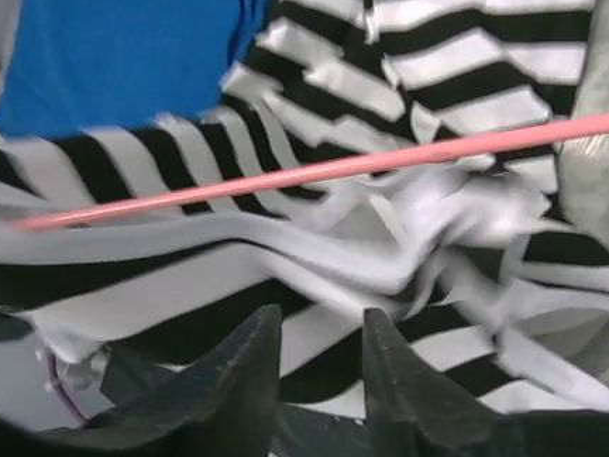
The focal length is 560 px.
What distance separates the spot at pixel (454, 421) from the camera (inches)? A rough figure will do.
approx. 3 inches
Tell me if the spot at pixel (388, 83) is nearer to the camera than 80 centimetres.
yep
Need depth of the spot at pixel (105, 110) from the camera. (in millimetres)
approx. 465 millimetres
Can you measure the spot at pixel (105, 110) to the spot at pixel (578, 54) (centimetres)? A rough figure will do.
approx. 35 centimetres
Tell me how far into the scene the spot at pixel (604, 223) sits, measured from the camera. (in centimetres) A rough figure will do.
approx. 29 centimetres
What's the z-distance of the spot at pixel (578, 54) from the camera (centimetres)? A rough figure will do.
approx. 30 centimetres
